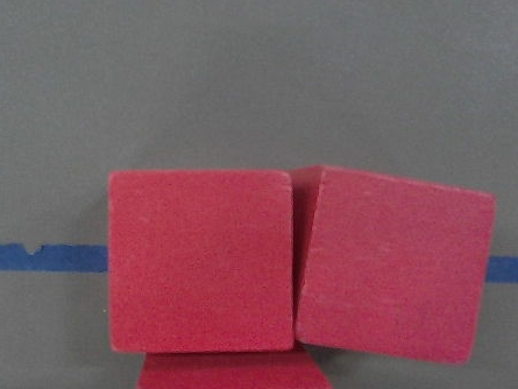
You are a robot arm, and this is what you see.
- What is the distance between the camera and the block near <199, 245>? Answer in millimeters. Roughly is fine. Digits only.
= 152
- Looking at the block near <199, 245>, how wide is it? Answer in millimeters. Roughly is fine. Digits only.
= 51
